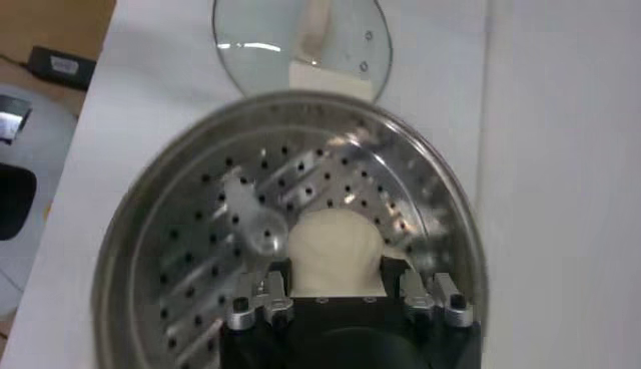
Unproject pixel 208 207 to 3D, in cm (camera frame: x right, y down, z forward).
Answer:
(-10.1, 1.6, 29.1)

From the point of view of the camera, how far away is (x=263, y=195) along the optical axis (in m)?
0.309

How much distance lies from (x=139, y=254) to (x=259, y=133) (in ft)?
0.474

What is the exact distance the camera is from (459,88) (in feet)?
1.880

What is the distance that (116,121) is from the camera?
1.362ft

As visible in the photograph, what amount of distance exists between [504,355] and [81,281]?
0.581 meters

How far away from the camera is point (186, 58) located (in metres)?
0.453

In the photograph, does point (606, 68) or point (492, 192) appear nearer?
point (492, 192)

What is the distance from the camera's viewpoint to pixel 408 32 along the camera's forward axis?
566 millimetres

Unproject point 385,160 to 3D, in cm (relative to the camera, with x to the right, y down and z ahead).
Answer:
(6.2, -2.8, 33.6)

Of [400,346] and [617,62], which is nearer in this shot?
[400,346]

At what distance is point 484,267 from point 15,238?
990mm

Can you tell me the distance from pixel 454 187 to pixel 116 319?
0.275 meters

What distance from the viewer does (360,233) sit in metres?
0.227

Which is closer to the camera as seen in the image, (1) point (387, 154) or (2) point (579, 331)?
(1) point (387, 154)

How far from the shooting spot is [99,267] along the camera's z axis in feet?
0.647

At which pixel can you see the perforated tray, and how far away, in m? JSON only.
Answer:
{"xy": [201, 251], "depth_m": 0.283}

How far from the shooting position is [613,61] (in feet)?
2.117
